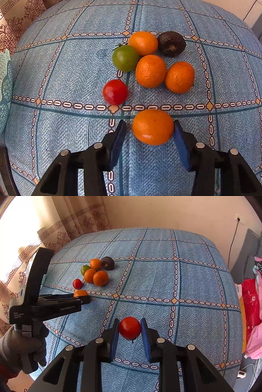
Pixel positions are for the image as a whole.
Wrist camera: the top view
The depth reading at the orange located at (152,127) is 0.104 meters.
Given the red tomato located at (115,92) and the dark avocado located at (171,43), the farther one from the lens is the dark avocado.
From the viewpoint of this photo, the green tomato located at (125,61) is 0.133 meters away.
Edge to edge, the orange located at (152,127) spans 0.041 meters.
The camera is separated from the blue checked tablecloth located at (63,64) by 0.146 meters.
